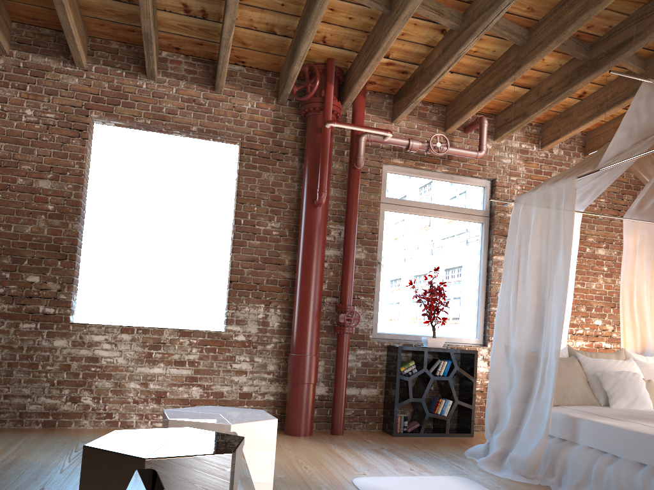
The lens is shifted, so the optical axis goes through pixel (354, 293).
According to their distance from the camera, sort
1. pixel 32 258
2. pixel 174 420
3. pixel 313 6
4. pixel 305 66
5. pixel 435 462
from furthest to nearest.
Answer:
pixel 305 66 → pixel 32 258 → pixel 435 462 → pixel 313 6 → pixel 174 420

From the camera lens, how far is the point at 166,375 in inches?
196

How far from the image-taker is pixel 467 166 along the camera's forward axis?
5951 millimetres

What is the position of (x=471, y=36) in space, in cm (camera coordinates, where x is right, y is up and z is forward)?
(85, 191, 417)

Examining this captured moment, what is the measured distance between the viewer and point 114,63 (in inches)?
195

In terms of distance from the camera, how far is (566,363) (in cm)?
443

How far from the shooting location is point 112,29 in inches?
188

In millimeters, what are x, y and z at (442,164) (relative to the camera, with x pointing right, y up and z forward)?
(909, 1342, 5866)

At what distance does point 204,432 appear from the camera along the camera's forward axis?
2.39m

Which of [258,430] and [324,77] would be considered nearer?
[258,430]

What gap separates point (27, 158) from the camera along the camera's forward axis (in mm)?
4731

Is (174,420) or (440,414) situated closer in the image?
(174,420)

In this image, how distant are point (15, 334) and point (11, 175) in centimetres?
133

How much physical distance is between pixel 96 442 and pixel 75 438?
263 cm

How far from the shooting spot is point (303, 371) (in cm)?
501

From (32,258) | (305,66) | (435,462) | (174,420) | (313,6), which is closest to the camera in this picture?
(174,420)

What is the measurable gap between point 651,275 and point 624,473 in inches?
95.8

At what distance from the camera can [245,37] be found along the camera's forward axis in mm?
4810

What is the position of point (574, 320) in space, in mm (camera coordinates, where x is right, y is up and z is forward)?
(2437, -299, 6254)

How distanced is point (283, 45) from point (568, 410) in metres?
3.79

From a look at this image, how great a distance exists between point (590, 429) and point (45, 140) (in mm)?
4815

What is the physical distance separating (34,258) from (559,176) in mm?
4278

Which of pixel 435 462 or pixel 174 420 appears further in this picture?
pixel 435 462
